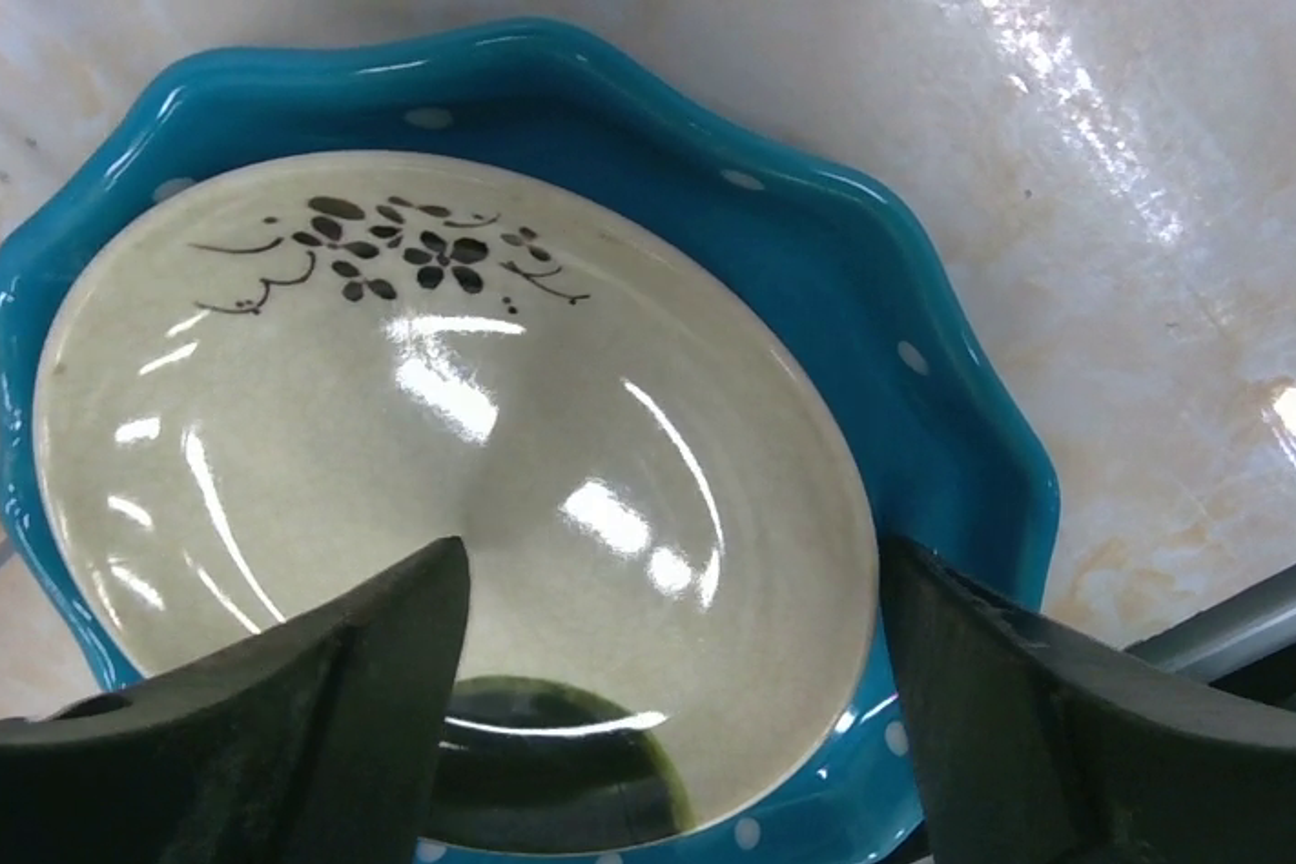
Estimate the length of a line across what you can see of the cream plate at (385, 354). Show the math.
True size ≈ 14.0 cm
Edge pixels: (53, 329), (873, 608)
Size in pixels = √((873 - 53)² + (608 - 329)²) = 866 px
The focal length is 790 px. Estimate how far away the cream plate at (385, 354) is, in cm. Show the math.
Depth = focal length · true size / size in pixels = 790 · 14.0 / 866 = 12.8 cm
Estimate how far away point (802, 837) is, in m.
0.183
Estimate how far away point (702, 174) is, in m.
0.110
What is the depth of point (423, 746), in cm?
11.9
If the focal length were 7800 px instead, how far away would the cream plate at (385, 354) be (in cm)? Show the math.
Depth = focal length · true size / size in pixels = 7800 · 14.0 / 866 = 126.1 cm
